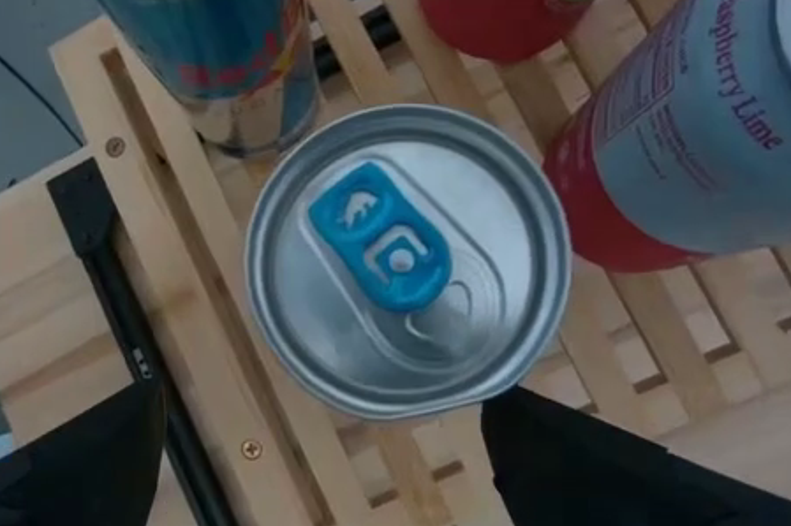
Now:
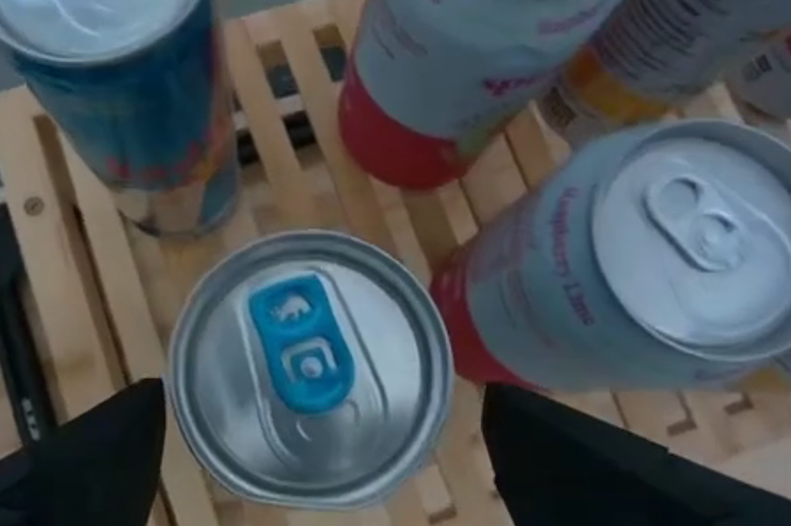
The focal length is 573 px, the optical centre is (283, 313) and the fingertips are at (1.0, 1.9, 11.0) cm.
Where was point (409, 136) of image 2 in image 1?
out of view
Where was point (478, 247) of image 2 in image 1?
[603, 98]
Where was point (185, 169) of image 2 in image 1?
[263, 66]
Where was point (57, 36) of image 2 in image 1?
out of view
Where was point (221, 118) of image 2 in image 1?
[294, 6]
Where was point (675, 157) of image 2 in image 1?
out of view
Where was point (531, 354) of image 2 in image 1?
[685, 210]
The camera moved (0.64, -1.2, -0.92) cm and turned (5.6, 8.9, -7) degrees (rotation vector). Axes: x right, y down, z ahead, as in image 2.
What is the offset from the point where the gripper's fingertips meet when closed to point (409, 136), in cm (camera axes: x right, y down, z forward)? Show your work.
Match in image 1: out of view, so can't triangulate
Depth by eye ~ 19.9 cm
Right of the camera = (x - centre x) * depth / focal length = (409 - 283) * 19.9 / 573 = 4.4 cm
Down from the camera = (y - centre y) * depth / focal length = (136 - 313) * 19.9 / 573 = -6.1 cm
Offset = (right, down, depth) - fingertips = (4.4, -6.1, 19.9) - (1.0, 1.9, 11.0) = (3.4, -8.0, 8.9) cm
Between the fingers? no
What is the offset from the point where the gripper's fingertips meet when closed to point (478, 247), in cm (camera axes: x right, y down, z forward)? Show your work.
Match in image 1: (603, 98)
Lens distortion: small
Corrected for the turn = (603, 98) rotated by (-5.6, -8.9, 7) degrees = (506, 204)
Shift in y = 204 - 247 = -43 px
Pixels from centre = 204 - 313 = -109 px
Depth = (focal length * move down - pixels from centre * move ahead) / shift = (573 * (-1.2) - (-109) * (-0.92)) / (-43) = (-687.6 - 100.28) / (-43) = -787.88 / (-43) = 18.3 cm
Right of the camera = (x - centre x) * depth / focal length = (478 - 283) * 18.3 / 573 = 6.2 cm
Down from the camera = (y - centre y) * depth / focal length = (247 - 313) * 18.3 / 573 = -2.1 cm
Offset = (right, down, depth) - fingertips = (6.2, -2.1, 18.3) - (1.0, 1.9, 11.0) = (5.2, -4.0, 7.3) cm
Between the fingers? no
